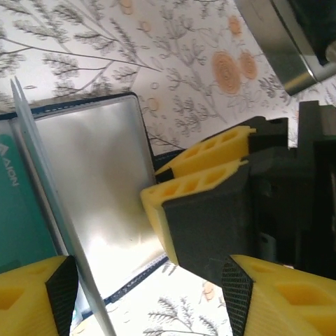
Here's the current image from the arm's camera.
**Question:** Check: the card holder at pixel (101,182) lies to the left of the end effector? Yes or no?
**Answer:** yes

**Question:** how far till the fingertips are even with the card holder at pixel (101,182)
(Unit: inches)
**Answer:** approximately 2.2 in

